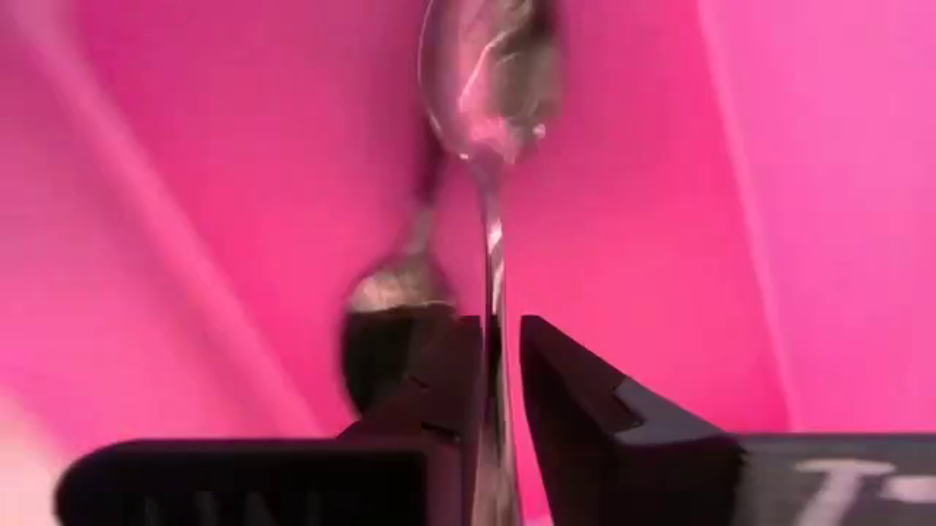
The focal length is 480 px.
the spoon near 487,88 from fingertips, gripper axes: 0.006 metres to the left; 0.055 metres up; 0.026 metres forward
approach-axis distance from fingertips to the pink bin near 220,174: 0.047 metres
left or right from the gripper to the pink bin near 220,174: Left
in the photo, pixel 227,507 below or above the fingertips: Below
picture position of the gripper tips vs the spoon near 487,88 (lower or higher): Lower
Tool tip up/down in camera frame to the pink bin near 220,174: Up
